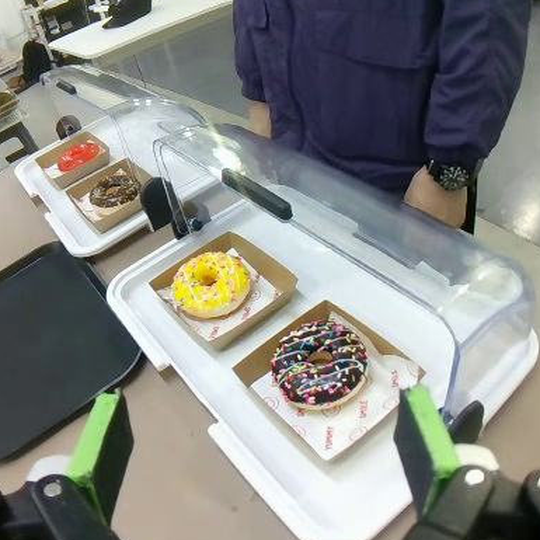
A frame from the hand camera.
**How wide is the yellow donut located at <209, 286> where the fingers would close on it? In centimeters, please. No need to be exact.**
~9 cm

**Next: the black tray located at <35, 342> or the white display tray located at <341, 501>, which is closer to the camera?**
The white display tray

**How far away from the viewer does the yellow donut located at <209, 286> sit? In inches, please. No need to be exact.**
~23 in

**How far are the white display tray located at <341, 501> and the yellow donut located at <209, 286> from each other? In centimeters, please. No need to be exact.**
~29 cm

